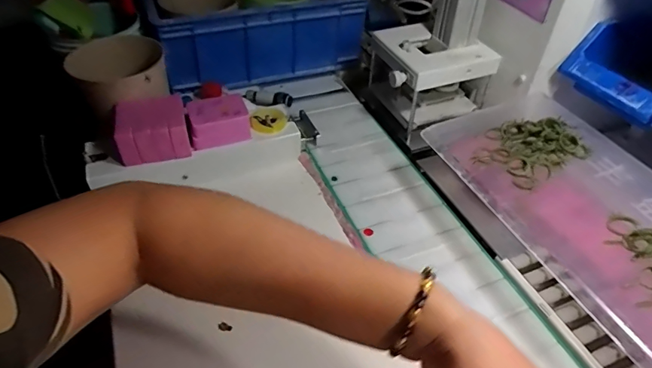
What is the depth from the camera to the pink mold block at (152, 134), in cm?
52.1
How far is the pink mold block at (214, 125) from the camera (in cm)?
55.1
